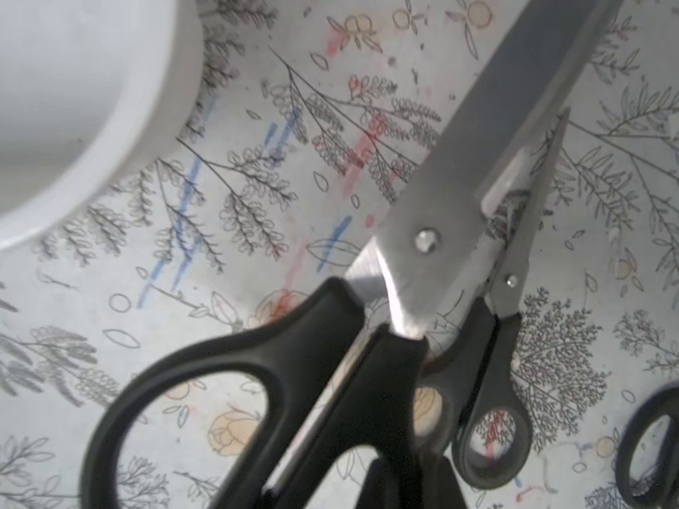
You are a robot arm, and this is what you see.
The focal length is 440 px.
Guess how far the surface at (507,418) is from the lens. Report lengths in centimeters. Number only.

17.2

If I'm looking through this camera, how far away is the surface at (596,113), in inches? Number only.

5.9

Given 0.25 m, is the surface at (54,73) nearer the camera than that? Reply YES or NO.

YES

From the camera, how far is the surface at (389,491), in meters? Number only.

0.083

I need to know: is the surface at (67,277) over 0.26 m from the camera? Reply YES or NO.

NO

